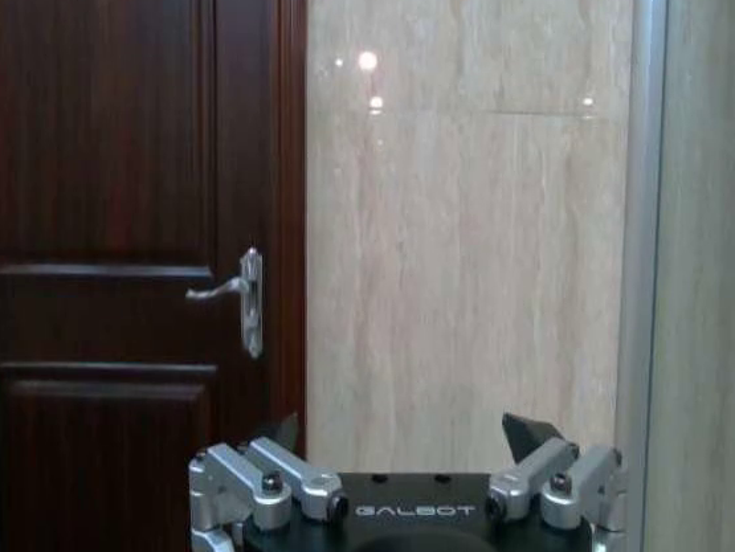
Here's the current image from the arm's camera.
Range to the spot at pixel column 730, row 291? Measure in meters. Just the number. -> 0.574
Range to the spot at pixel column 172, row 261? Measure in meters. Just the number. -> 0.811
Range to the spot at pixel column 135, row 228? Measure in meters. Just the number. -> 0.810
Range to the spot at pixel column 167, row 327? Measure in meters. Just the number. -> 0.816
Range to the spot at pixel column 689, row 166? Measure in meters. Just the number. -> 0.590
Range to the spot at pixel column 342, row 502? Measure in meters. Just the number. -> 0.122
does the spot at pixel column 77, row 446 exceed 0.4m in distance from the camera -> Yes.
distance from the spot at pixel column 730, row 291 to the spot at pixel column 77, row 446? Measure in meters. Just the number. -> 1.122
